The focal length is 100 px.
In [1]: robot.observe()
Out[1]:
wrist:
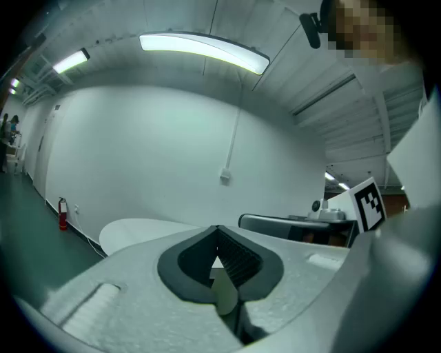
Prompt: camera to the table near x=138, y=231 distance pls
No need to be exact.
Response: The table near x=138, y=231 has a depth from the camera of 56 cm.

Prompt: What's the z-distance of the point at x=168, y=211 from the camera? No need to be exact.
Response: The camera sees the point at x=168, y=211 at a depth of 90 cm.

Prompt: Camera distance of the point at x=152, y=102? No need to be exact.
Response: The distance from the camera to the point at x=152, y=102 is 90 cm.

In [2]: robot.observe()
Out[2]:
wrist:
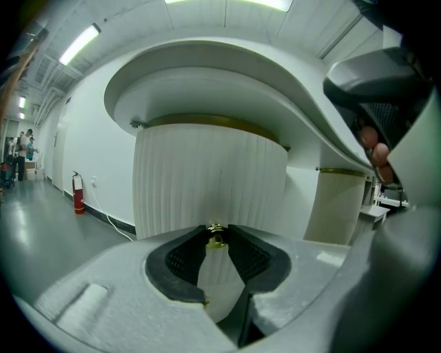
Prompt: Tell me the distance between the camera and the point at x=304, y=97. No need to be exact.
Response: Along the camera's viewing axis, the point at x=304, y=97 is 8 cm out.

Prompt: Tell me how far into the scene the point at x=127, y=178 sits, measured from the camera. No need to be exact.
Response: The point at x=127, y=178 sits 68 cm from the camera.

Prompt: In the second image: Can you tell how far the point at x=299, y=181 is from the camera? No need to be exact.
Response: Looking through the camera, the point at x=299, y=181 is about 69 cm away.

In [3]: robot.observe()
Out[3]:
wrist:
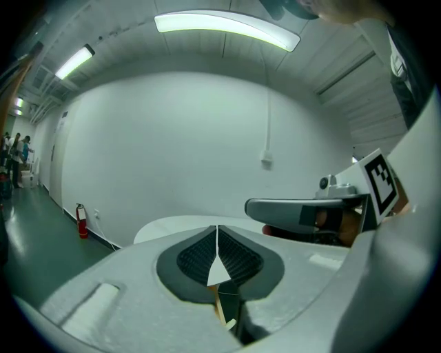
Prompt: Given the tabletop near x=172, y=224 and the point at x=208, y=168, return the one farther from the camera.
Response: Measured from the camera, the farther of the tabletop near x=172, y=224 and the point at x=208, y=168 is the point at x=208, y=168.

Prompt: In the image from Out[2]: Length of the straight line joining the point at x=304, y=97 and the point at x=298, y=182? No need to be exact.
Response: Between the point at x=304, y=97 and the point at x=298, y=182, the distance is 81 cm.

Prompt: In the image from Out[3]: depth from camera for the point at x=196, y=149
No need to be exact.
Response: The point at x=196, y=149 lies at roughly 85 cm from the camera.

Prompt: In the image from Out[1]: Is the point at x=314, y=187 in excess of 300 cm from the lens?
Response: no

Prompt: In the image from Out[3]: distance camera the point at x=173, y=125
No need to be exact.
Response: Seen from the camera, the point at x=173, y=125 lies at a depth of 83 cm.

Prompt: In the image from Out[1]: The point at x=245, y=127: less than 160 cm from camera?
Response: yes

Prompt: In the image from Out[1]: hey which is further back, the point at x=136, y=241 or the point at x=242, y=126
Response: Of the point at x=136, y=241 and the point at x=242, y=126, the more distant from the viewpoint is the point at x=242, y=126.

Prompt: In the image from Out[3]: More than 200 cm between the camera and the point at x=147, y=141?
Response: no

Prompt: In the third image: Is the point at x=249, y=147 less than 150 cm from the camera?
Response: yes

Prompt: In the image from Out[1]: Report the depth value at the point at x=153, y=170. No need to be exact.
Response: The distance between the lens and the point at x=153, y=170 is 89 cm.

